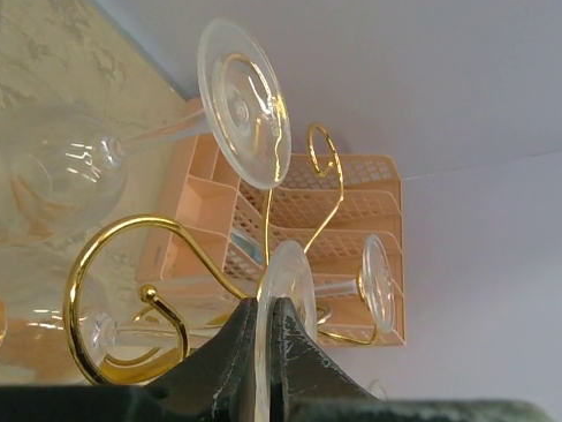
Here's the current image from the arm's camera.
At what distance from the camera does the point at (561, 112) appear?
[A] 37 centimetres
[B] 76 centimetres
[B] 76 centimetres
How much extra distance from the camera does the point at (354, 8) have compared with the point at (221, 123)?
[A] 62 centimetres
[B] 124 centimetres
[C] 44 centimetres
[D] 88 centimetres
[C] 44 centimetres
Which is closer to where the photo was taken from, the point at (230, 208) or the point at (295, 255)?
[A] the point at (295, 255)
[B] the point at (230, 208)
[A] the point at (295, 255)
